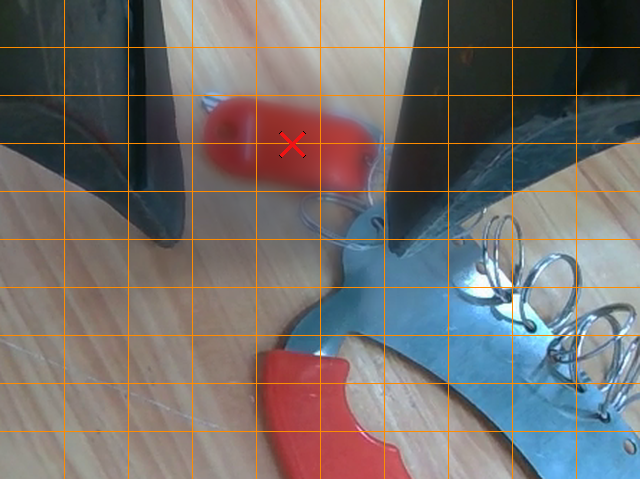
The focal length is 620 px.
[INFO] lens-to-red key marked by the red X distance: 16.8 centimeters
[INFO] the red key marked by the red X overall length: 4.8 centimeters
